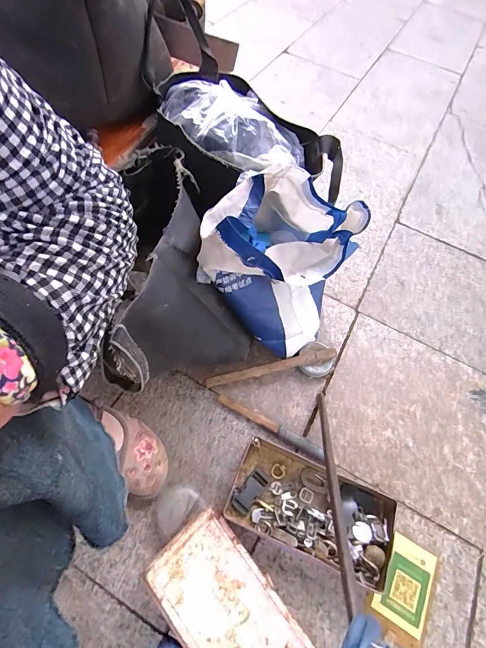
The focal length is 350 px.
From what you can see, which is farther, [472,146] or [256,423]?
[472,146]

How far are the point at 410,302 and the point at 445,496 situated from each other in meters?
0.34

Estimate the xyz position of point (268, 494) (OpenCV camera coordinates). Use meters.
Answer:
(0.037, 0.247, 0.528)

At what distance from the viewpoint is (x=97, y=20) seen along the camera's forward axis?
1.459 feet

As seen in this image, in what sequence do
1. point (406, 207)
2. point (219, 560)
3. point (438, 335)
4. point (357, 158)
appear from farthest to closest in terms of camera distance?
point (357, 158)
point (406, 207)
point (438, 335)
point (219, 560)

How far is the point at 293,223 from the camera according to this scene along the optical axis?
55.9 cm

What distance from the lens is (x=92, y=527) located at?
0.24 meters

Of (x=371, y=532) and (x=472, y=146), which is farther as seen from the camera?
(x=472, y=146)

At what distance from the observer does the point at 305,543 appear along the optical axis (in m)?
0.48

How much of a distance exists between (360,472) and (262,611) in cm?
22.5

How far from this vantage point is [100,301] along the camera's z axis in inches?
7.51

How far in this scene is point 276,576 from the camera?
0.49 m

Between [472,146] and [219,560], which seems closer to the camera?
[219,560]

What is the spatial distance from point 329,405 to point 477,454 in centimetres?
23.9

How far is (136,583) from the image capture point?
47.3 centimetres

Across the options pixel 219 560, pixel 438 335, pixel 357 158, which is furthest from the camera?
pixel 357 158

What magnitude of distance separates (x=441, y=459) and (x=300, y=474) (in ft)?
0.75

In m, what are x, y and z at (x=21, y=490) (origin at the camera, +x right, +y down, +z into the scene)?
(-0.104, 0.078, 0.168)

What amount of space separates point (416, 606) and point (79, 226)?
0.60 meters

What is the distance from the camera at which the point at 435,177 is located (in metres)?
0.85

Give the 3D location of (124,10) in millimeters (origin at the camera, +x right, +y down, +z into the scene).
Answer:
(-167, -444, 473)

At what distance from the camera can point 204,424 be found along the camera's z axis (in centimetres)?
57.1

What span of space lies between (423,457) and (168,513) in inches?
15.59
